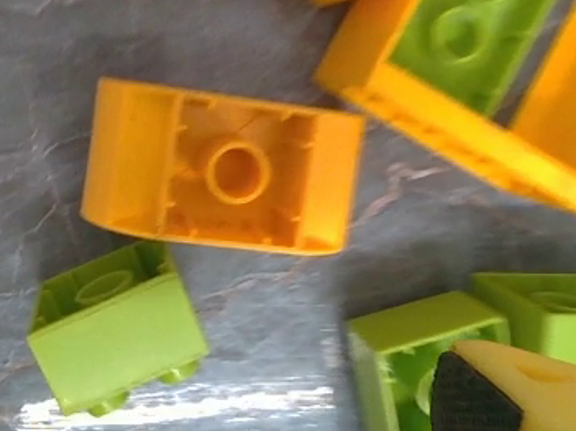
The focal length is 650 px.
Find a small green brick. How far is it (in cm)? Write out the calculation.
Position in the image: (115, 336)
Opposite edges: (38, 363), (188, 297)
Apparent span = √((188 − 38)² + (363 − 297)²) = 164 px
Real span ≈ 3.2 cm
Distance from the camera = focal length × real span ÷ apparent span = 650 × 3.2 ÷ 164 = 12.7 cm
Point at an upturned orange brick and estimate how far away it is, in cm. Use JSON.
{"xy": [227, 169], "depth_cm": 14.2}
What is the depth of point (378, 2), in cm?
14.2
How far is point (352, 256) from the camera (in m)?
0.166
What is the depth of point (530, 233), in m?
0.173
